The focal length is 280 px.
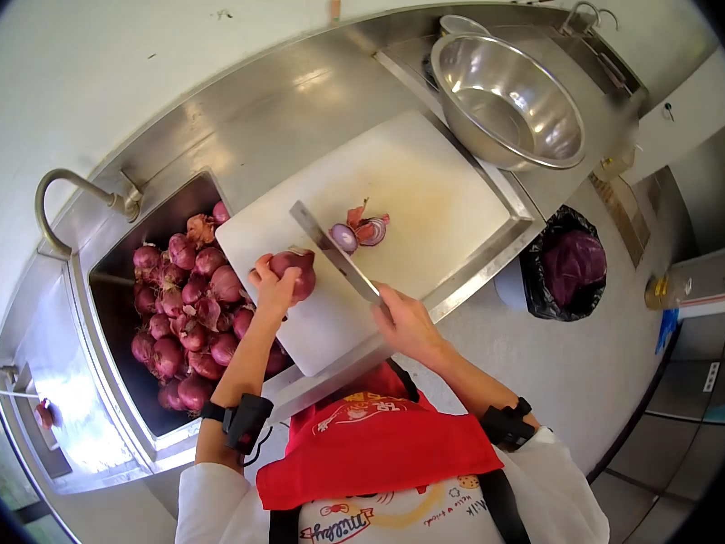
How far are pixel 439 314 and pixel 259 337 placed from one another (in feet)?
1.134

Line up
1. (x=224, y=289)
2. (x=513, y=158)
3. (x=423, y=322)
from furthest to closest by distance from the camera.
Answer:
(x=224, y=289), (x=513, y=158), (x=423, y=322)

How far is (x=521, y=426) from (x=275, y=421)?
17.78 inches

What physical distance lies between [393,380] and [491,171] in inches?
21.52

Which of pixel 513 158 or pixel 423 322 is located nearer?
pixel 423 322

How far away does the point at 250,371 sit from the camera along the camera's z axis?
1.084 feet

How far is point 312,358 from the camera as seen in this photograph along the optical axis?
19.70 inches

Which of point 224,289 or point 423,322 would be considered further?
point 224,289

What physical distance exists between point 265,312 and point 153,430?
0.563 metres

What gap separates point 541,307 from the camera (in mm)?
928

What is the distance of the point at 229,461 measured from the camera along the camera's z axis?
0.247 m

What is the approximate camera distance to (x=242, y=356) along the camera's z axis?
33.2 cm

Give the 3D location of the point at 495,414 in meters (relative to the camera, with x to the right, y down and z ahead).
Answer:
(0.172, 0.185, 0.296)

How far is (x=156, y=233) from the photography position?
65.0 centimetres

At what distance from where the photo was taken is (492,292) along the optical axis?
1.427m

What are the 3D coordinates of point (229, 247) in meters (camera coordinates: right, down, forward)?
(-0.269, -0.048, 0.516)

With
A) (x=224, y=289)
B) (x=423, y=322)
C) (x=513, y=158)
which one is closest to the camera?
(x=423, y=322)

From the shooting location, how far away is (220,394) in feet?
0.984

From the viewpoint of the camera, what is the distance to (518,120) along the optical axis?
2.049ft

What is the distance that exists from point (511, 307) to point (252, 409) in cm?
147.6

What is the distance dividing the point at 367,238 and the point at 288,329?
0.754ft

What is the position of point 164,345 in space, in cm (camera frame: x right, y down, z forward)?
(-49.2, 19.4, 55.0)
